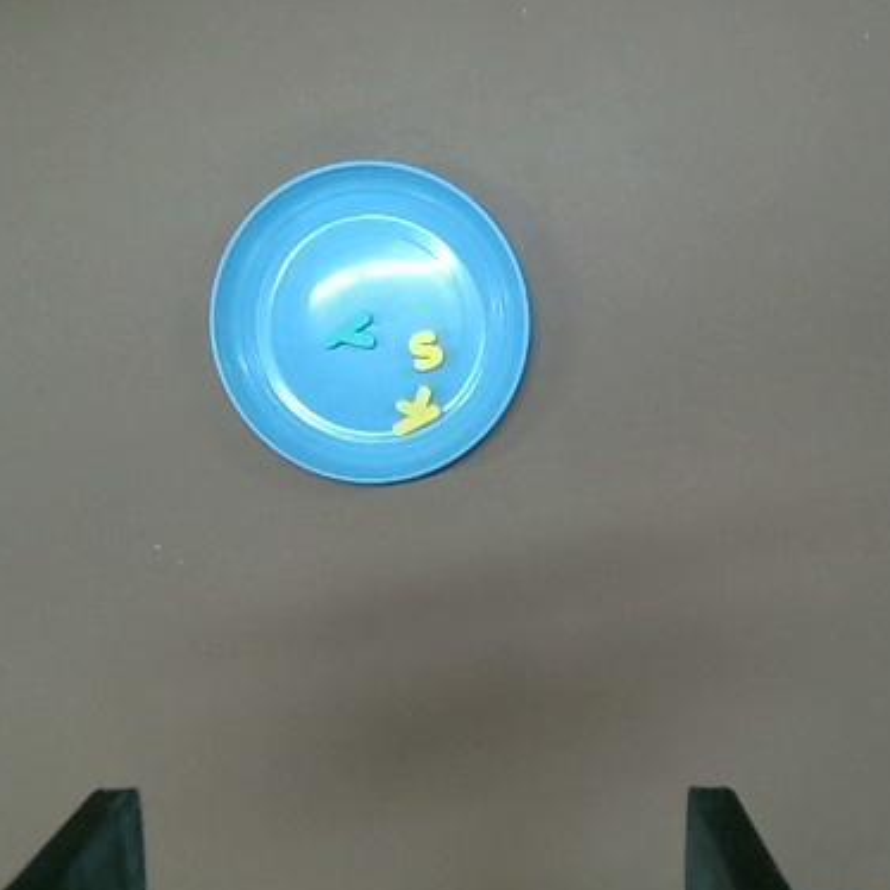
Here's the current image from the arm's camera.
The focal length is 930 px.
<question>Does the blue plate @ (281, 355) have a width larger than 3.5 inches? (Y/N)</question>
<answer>Y.</answer>
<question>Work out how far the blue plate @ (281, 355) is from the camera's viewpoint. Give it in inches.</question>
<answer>23.2 inches.</answer>
